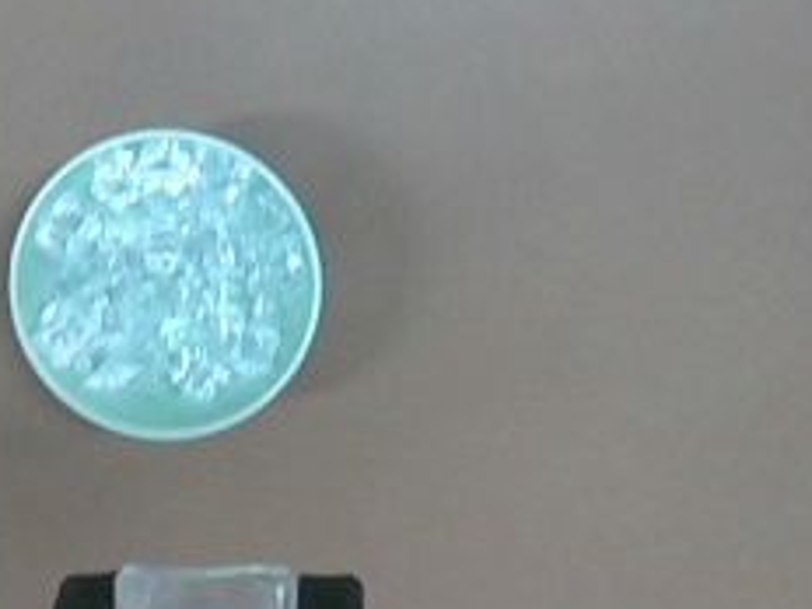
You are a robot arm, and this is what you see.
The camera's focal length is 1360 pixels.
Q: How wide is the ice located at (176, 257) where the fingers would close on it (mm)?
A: ~114mm
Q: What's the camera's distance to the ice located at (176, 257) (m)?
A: ~0.600m
